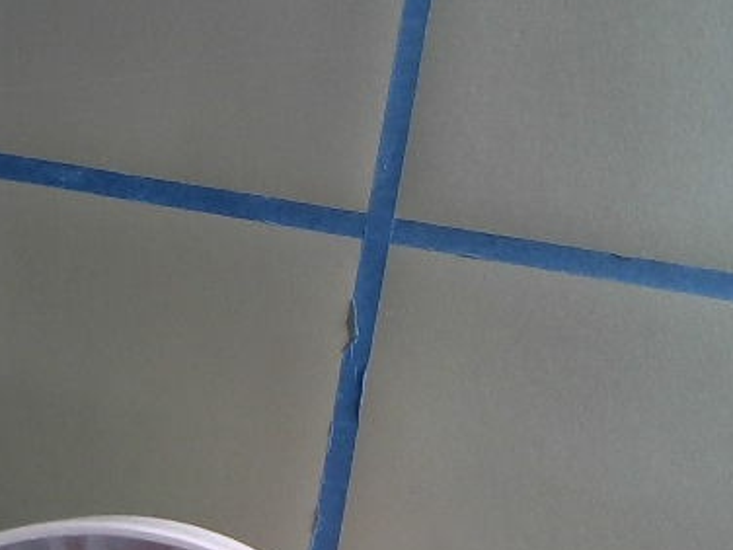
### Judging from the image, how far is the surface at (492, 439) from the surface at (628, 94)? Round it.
about 14 cm

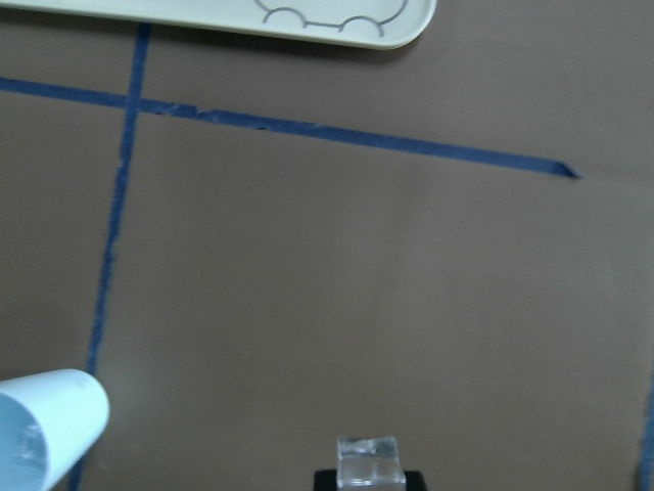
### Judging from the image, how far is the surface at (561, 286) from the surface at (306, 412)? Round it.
about 20 cm

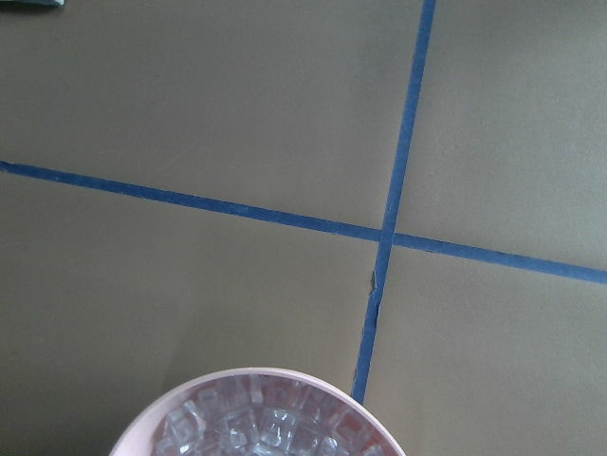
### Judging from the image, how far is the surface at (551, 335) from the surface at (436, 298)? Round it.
about 9 cm

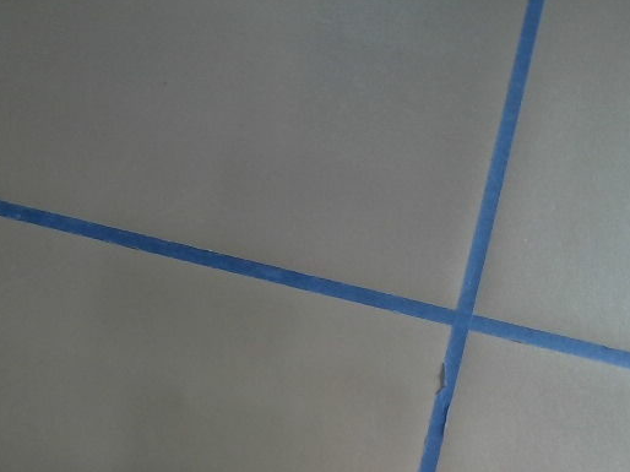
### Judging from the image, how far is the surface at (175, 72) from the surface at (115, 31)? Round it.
about 5 cm

